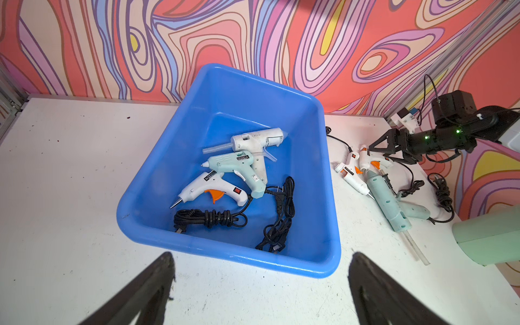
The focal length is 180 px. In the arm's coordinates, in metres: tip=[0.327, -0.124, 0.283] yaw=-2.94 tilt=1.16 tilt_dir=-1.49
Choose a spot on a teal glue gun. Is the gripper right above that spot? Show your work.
Teal glue gun: pixel (235, 163)
Going straight down, the gripper lands at: (219, 297)
Gap right in the picture ≈ 0.000 m
Gap up in the picture ≈ 0.218 m
Picture right, in the arm's axes = (cos(yaw), sin(yaw)) = (cos(-2.94), sin(-2.94)) = (-0.980, -0.200)
Picture up, in the arm's axes = (-sin(yaw), cos(yaw)) = (0.200, -0.980)
Move = gap right * picture right + gap up * picture up = 0.000 * (-0.980, -0.200) + 0.218 * (0.200, -0.980) = (0.044, -0.214) m
Target = tip + move = (0.327, -0.124) + (0.044, -0.214) = (0.371, -0.338) m
Length of the move = sqrt(0.044^2 + (-0.214)^2) = 0.218 m
Lined up (within 0.02 m)? 0.218 >= 0.02, so no
